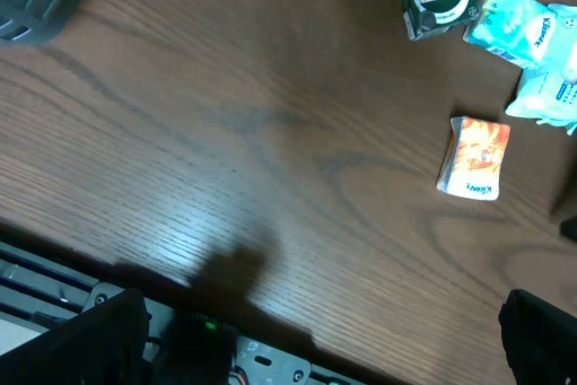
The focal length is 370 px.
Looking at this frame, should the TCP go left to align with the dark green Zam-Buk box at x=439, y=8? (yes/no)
No.
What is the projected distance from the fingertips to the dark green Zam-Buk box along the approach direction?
29.4 cm.
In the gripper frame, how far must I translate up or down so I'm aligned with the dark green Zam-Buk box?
6.9 cm up.
